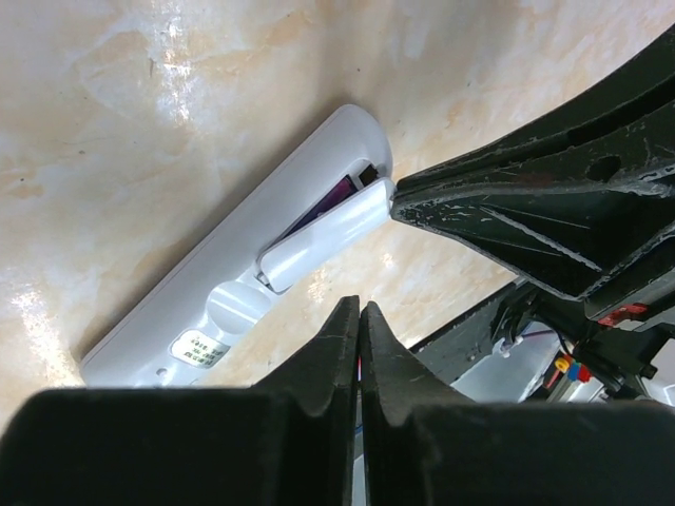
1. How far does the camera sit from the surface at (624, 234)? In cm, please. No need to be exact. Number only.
14
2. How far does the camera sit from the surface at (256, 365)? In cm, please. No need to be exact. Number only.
24
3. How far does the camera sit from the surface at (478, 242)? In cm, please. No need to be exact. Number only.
18
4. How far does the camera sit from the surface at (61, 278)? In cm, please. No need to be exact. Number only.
14
